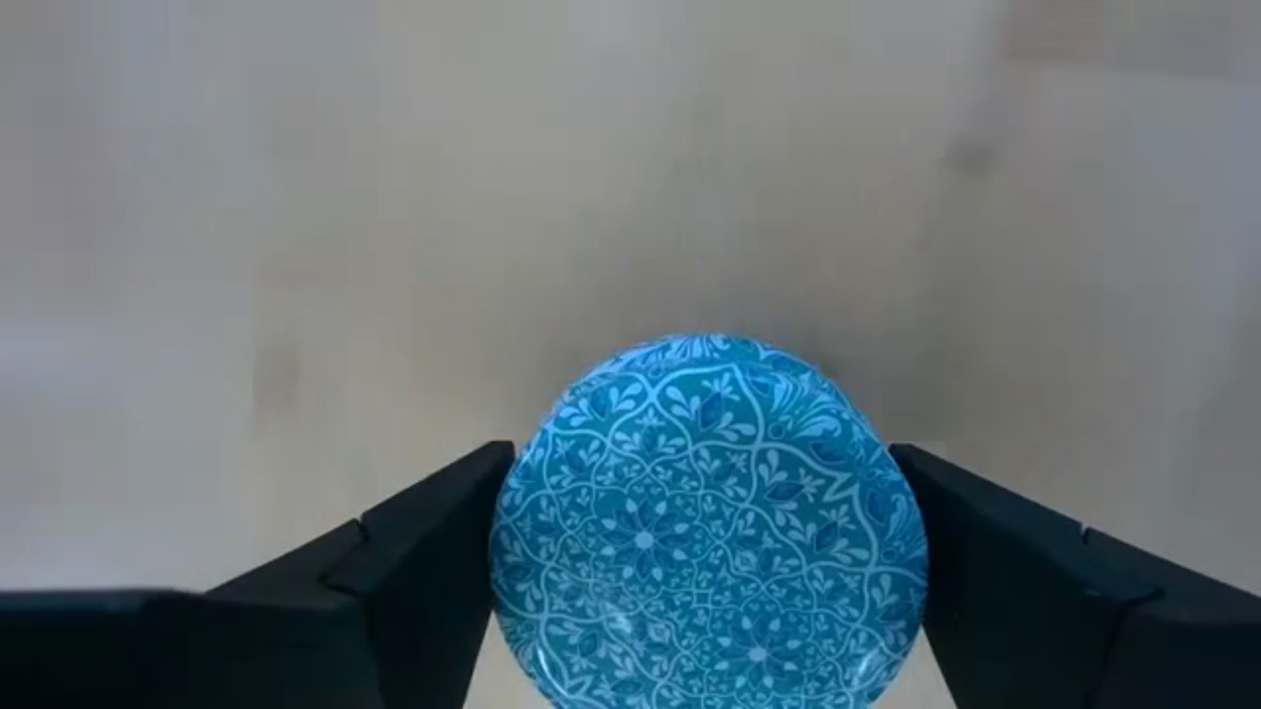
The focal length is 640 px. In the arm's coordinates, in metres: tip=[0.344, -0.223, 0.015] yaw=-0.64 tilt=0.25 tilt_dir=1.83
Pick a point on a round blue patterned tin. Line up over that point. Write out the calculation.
Round blue patterned tin: at (710, 522)
Where the gripper would land: (695, 471)
Error right in the image ≈ 0.005 m
Error up in the image ≈ 0.002 m
Image right, in the arm's axes = (cos(yaw), sin(yaw)) = (cos(-0.64), sin(-0.64)) = (0.802, -0.597)
Image up, in the arm's axes = (-sin(yaw), cos(yaw)) = (0.597, 0.802)
Move = error right × image right + error up × image up = 0.005 × (0.802, -0.597) + 0.002 × (0.597, 0.802) = (0.005, -0.001) m
New position = tip + move = (0.344, -0.223) + (0.005, -0.001) = (0.349, -0.224) m
Distance to move = √(0.005² + (-0.001)²) = 0.005 m
Lined up already (within 0.02 m)? 0.005 < 0.02, so yes
